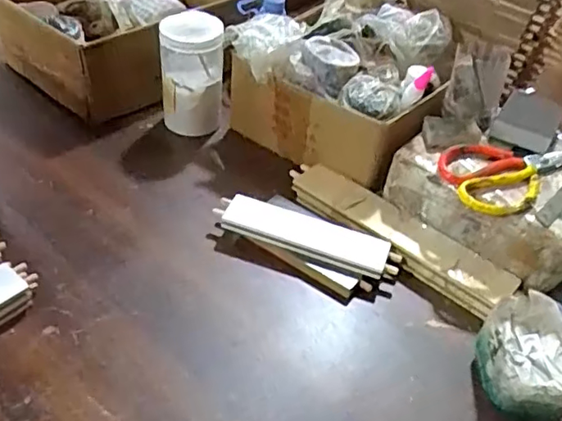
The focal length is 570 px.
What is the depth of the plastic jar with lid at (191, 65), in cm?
79.3
